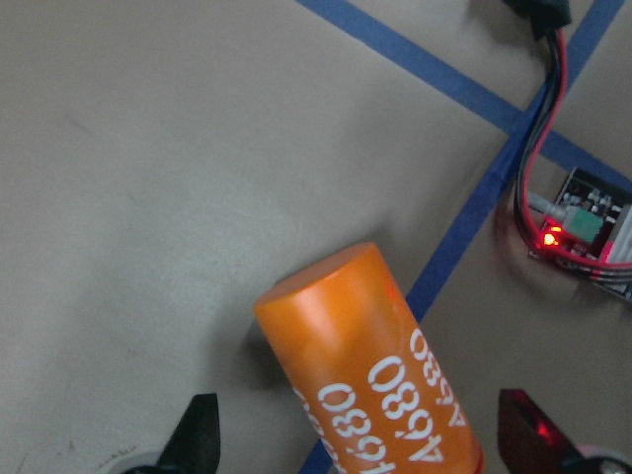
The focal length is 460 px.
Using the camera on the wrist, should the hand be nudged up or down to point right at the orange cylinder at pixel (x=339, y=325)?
up
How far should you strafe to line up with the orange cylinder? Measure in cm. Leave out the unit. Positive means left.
0.6
